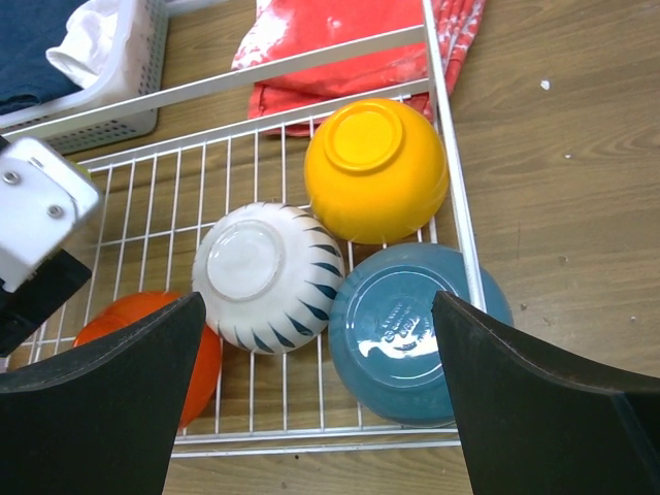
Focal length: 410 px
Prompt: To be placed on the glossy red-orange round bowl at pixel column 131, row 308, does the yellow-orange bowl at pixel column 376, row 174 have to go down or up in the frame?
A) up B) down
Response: B

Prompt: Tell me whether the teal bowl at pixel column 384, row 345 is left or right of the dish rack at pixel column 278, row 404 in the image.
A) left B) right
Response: B

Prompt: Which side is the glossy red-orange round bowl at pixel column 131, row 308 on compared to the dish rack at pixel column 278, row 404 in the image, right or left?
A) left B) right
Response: A

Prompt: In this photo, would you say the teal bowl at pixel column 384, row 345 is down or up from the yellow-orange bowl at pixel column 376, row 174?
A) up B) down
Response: B

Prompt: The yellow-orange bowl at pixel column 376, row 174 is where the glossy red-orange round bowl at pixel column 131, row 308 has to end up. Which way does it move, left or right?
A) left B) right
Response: B

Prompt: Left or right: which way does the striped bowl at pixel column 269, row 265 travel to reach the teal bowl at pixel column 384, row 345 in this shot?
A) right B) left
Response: A

